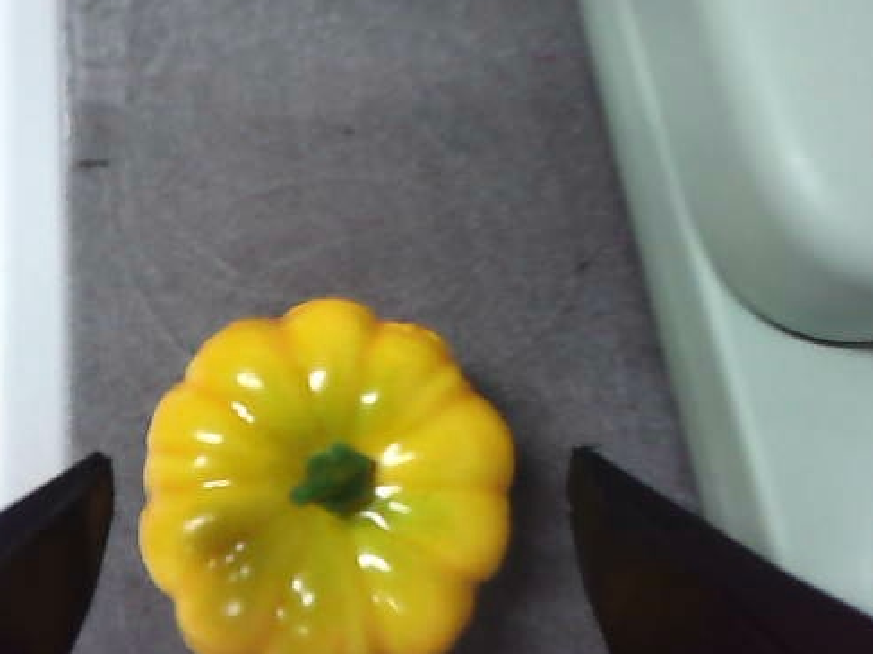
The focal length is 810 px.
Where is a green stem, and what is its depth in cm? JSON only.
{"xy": [339, 473], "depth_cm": 15.3}
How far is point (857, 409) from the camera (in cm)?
15.6
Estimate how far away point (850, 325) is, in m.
0.152
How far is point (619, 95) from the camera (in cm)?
19.8
